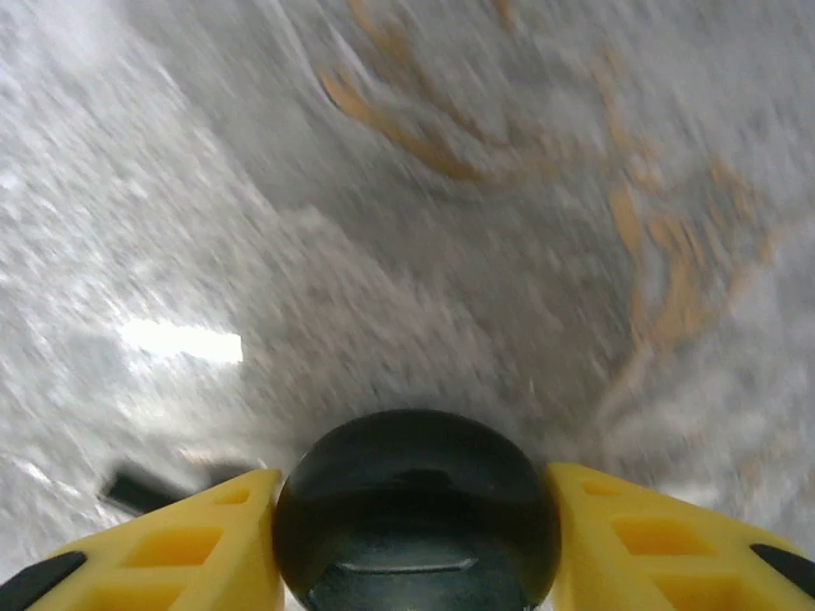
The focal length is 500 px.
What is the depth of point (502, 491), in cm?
7.5
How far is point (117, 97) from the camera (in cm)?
7.0
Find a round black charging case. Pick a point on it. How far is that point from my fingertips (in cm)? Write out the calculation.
Where the fingertips would meet: at (414, 494), depth ≈ 9.3 cm
Round black charging case: at (414, 509), depth ≈ 7.2 cm
Ahead = object depth − fingertip depth = 7.2 − 9.3 = -2.1 cm
Right of the fingertips ≈ 0.0 cm
Down from the fingertips ≈ -0.6 cm
Distance = √(ahead² + right² + down²) = √((-2.1)² + 0.0² + (-0.6)²) = 2.2 cm
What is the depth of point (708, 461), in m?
0.09
